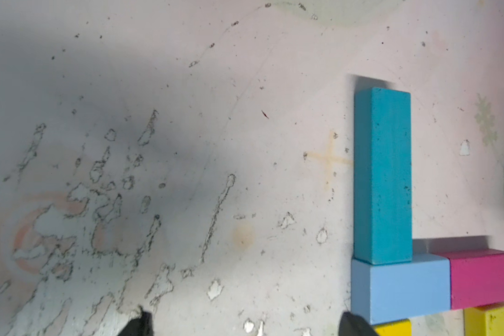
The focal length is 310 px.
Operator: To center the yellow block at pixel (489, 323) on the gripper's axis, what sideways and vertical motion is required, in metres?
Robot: right 0.149 m and down 0.093 m
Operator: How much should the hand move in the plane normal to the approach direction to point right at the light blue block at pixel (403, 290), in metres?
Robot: right 0.083 m and down 0.054 m
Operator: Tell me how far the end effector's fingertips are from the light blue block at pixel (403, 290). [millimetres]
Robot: 112 mm
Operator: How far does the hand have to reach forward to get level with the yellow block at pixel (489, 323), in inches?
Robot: 2.3 in
